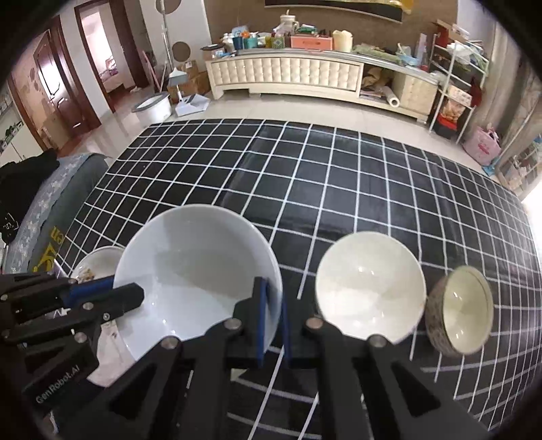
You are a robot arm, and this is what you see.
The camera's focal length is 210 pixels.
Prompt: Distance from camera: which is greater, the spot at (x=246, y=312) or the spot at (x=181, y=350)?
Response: The spot at (x=246, y=312).

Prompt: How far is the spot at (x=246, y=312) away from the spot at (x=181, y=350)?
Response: ~34 millimeters.

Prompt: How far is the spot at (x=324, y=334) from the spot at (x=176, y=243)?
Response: ~117 millimeters.

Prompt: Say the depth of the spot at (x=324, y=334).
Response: ~71 millimeters.

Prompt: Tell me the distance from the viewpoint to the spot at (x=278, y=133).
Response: ~375 millimeters.

